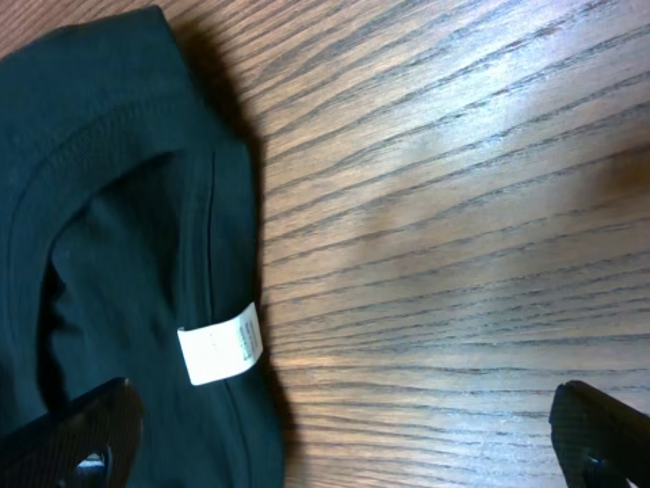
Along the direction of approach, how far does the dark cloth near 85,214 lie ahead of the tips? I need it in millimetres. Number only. 91
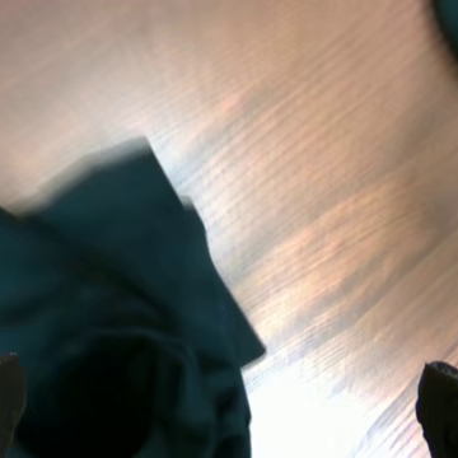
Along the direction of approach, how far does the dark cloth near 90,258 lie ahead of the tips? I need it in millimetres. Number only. 185
